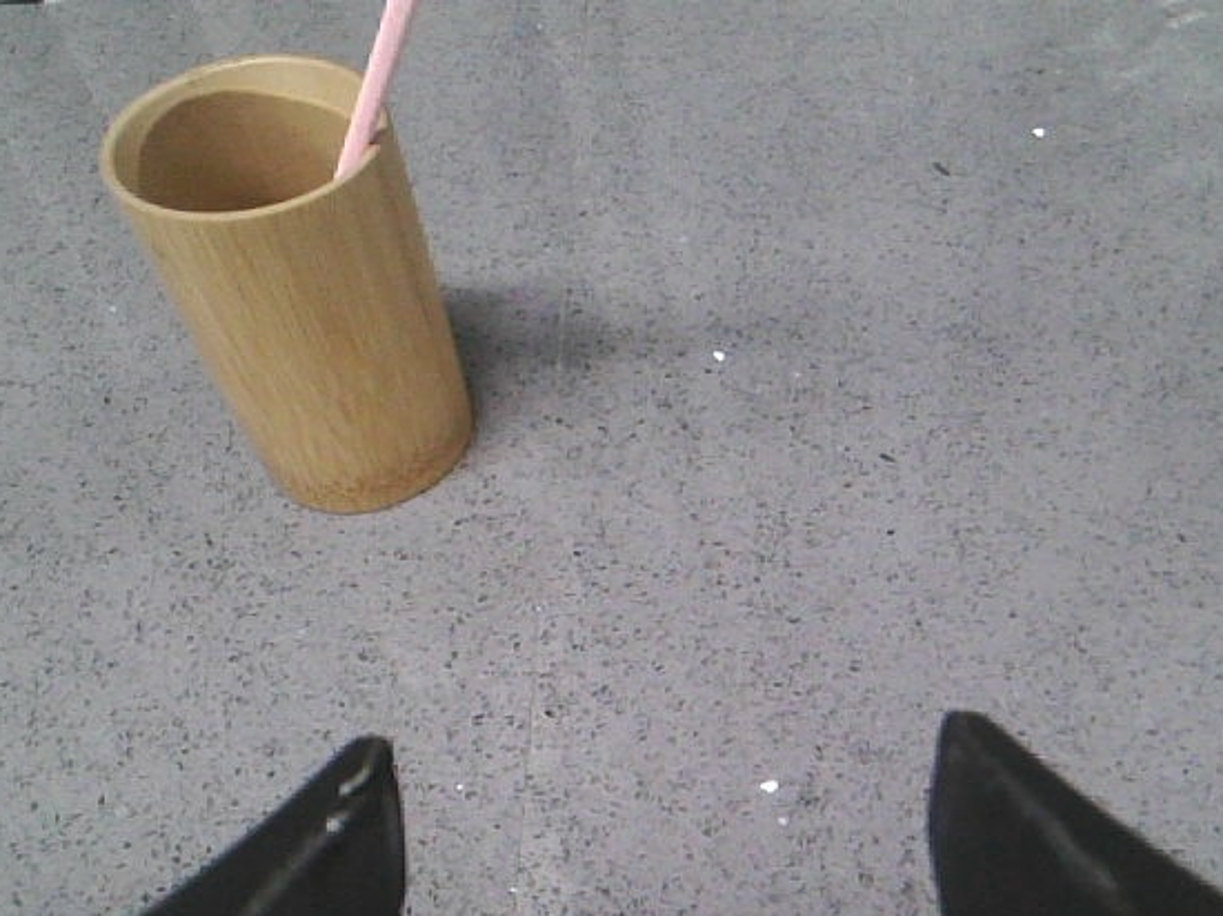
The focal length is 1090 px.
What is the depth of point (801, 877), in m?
0.304
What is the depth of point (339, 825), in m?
0.093
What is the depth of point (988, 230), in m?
0.470
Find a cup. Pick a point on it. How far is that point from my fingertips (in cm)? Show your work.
Where the fingertips would meet: at (685, 808), depth ≈ 11.7 cm
Cup: at (296, 272), depth ≈ 30.0 cm
Forward = object depth - fingertip depth = 30.0 - 11.7 = 18.3 cm
Right of the fingertips ≈ -10.1 cm
Down from the fingertips ≈ -9.6 cm
Distance = √(forward² + right² + down²) = √(18.3² + (-10.1)² + (-9.6)²) = 23.0 cm
